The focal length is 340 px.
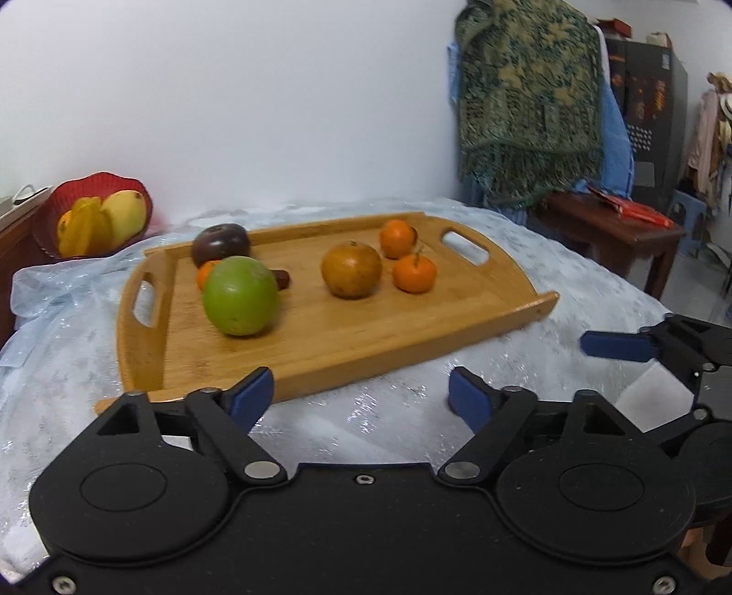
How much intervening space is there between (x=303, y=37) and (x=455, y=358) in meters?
0.660

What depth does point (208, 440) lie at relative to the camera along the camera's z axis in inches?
2.81

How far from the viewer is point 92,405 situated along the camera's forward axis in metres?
0.181

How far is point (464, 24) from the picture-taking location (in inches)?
24.16

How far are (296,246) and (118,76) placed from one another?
1.705 feet

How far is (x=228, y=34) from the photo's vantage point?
1.578ft

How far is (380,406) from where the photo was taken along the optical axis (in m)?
0.213

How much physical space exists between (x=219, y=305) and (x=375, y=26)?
0.694 meters

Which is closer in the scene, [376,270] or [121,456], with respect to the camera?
[121,456]

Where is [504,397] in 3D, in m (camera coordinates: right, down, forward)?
(0.046, 0.035, 0.101)

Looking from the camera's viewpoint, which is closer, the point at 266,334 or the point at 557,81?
the point at 266,334

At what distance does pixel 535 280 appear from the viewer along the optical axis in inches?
14.55

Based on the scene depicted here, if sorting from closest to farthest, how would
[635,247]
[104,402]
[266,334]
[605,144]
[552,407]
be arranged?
[552,407] → [104,402] → [266,334] → [635,247] → [605,144]

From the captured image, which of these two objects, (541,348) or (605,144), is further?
(605,144)

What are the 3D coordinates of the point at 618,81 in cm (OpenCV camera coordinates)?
(235.5, -191.8, 205.0)

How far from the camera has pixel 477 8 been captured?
587mm

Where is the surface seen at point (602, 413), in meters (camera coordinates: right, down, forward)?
(0.068, 0.036, 0.075)

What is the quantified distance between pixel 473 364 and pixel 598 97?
3.602ft

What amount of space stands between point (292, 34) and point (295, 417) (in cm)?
68.2

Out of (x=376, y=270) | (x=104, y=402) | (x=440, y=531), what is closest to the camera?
(x=440, y=531)

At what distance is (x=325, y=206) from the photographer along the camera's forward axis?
0.661 metres

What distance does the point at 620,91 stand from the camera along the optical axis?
81.80 inches

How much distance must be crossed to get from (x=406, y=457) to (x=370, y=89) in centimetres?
71.2
